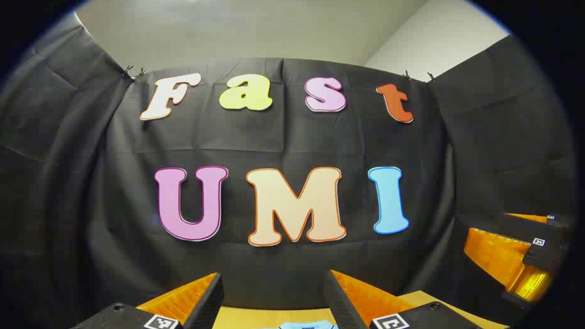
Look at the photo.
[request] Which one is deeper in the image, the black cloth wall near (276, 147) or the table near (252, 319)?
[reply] black cloth wall
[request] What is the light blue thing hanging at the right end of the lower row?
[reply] It is a cut-out letter I.
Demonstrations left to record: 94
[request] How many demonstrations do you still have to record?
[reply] 94 demonstrations.
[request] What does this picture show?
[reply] It shows a wide-angle view of colourful letters on black cloth, with orange and black gripper fingers at the bottom.
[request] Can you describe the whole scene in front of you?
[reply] Colourful letters reading "Fast UMI" are fixed in two rows on a black cloth backdrop. My two orange and black gripper fingers reach in from the bottom edge above a light wooden-looking surface, and another orange and black device is visible on the right. A pale wall and ceiling show above the cloth.
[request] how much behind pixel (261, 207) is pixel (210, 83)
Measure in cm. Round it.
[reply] 28
